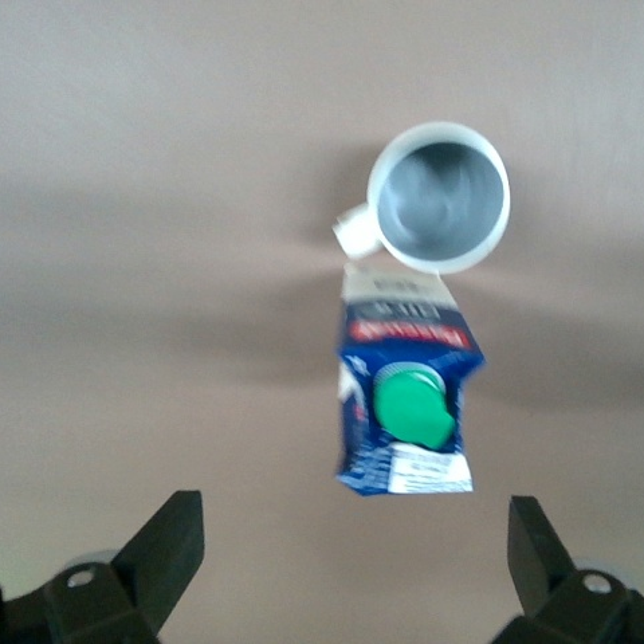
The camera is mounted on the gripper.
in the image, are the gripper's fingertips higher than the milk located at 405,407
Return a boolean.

False

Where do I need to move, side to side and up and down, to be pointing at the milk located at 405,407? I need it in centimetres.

right: 1.7 and up: 2.2

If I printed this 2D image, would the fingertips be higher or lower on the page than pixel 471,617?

Higher

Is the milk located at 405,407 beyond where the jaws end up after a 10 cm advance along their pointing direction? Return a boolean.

False

